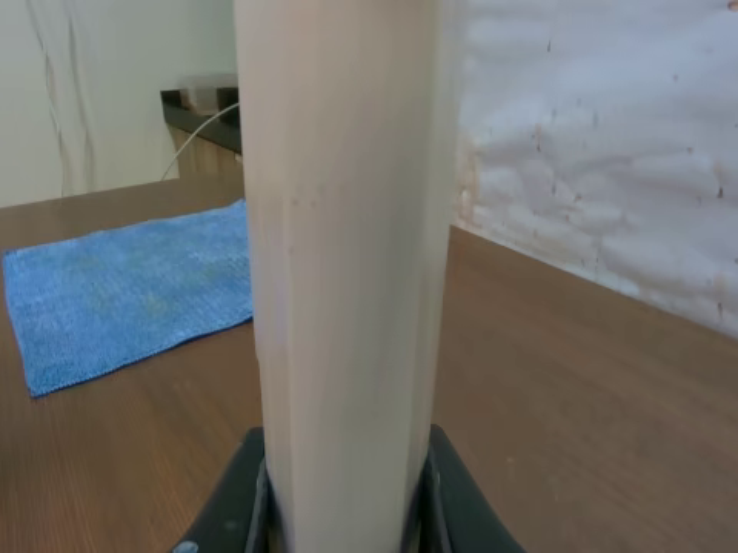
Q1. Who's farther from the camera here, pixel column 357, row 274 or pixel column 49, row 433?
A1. pixel column 49, row 433

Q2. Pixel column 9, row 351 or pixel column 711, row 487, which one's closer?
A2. pixel column 711, row 487

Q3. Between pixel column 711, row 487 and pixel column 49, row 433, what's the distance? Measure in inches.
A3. 16.0

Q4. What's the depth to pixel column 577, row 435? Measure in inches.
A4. 13.1

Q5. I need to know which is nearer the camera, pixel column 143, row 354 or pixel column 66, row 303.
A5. pixel column 143, row 354

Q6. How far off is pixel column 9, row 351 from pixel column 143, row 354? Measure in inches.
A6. 4.5

